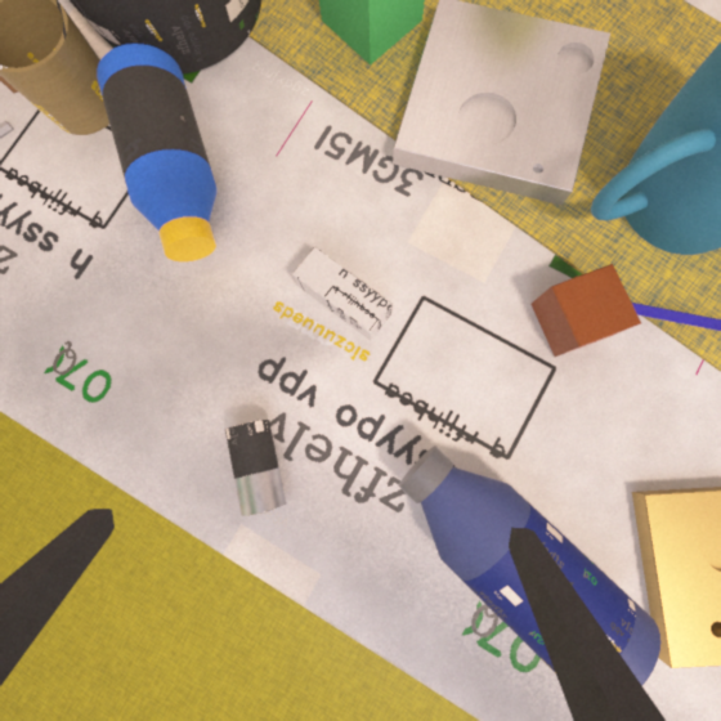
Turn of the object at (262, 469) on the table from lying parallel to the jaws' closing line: 74 deg
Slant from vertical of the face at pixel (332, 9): 0 deg
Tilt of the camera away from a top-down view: 9 deg
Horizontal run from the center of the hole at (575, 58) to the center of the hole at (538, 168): 81 mm
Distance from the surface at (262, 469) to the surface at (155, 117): 210 mm
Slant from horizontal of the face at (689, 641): 0 deg
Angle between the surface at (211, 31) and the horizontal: 82 deg
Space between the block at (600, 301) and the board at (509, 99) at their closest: 53 mm
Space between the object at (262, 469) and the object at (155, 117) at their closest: 108 mm
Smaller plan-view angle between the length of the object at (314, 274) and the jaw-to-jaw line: 35 deg
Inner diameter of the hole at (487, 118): 36 mm
